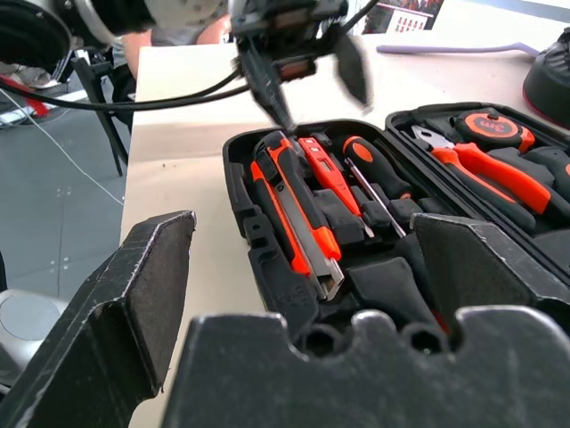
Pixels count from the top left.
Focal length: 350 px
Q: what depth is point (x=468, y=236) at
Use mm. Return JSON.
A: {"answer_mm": 75}
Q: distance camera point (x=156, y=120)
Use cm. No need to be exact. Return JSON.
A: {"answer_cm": 39}
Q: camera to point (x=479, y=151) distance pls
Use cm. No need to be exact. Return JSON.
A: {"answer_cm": 28}
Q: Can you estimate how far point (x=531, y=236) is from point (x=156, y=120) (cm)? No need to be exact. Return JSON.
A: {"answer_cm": 35}
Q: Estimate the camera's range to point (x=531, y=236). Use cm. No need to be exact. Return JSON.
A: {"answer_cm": 22}
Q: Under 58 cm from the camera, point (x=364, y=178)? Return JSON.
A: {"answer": true}
